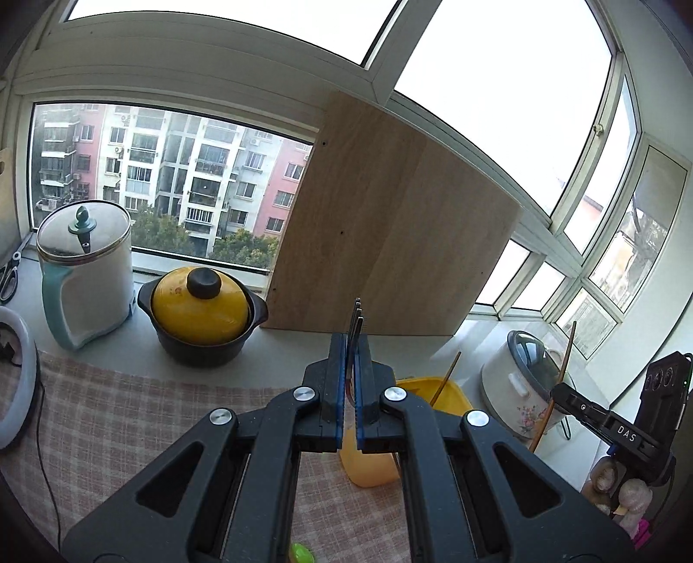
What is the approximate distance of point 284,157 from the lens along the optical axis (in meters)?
0.434

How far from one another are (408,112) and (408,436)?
19.85 inches

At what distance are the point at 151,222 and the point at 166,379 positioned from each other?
0.302 m

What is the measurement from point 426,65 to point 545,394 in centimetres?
69.2

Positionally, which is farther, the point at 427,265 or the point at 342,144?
the point at 427,265

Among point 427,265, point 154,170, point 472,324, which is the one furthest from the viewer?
point 472,324

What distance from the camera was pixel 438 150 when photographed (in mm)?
409

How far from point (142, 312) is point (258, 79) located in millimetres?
405

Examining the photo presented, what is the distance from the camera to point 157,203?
0.394m

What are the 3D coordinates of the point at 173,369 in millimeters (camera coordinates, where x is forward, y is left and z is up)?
(307, 249, -137)

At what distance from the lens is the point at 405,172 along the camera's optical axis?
40.9 cm

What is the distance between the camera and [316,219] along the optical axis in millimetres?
398

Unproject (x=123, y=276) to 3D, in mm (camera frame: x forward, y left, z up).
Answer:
(285, 321, -4)

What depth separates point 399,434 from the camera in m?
0.065

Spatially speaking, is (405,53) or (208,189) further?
(208,189)

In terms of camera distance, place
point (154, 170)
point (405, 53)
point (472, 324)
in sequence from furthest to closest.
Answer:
point (472, 324), point (154, 170), point (405, 53)

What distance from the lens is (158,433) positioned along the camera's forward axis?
22.2 centimetres

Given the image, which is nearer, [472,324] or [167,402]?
[167,402]

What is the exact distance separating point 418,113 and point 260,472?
1.772 feet

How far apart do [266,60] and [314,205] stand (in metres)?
0.234

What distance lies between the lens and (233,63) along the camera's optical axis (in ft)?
0.835

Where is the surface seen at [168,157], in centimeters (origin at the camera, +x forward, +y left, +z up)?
(35.6, 31.2, 20.3)

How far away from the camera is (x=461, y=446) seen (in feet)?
0.201
